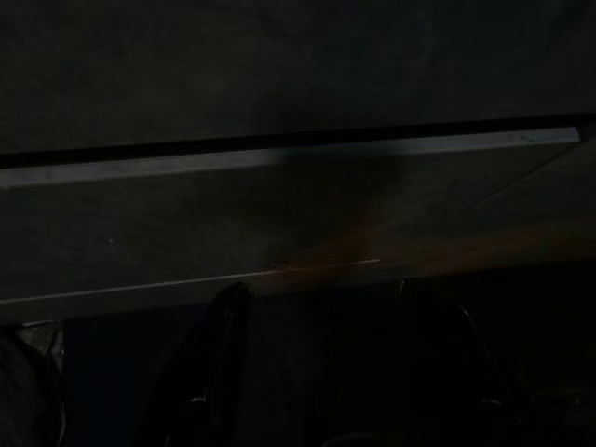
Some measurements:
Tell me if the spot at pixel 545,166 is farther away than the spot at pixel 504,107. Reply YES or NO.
YES

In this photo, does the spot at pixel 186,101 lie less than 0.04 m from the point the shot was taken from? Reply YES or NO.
NO

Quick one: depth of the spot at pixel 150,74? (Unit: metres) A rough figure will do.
0.08 m

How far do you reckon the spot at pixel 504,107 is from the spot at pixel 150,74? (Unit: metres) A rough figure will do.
0.11 m

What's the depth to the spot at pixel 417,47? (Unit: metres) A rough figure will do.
0.09 m

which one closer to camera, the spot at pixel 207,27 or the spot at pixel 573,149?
the spot at pixel 207,27

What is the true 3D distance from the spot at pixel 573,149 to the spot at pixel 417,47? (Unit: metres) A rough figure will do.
0.12 m

